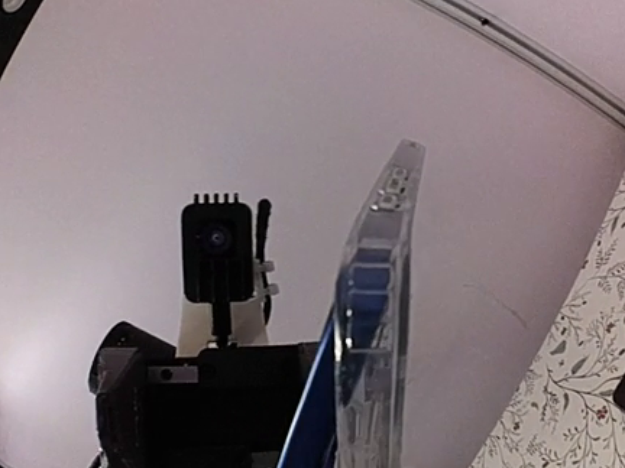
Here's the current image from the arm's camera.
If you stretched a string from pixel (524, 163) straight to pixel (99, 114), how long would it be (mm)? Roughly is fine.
About 635 mm.
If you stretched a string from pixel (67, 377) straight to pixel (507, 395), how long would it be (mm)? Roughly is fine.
About 691 mm.
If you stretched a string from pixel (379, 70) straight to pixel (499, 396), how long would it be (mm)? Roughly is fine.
About 519 mm.
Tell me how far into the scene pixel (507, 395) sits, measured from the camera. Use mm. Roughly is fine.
About 686 mm.
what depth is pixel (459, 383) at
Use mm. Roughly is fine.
About 686 mm.
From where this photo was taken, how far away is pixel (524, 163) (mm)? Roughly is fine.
About 670 mm.
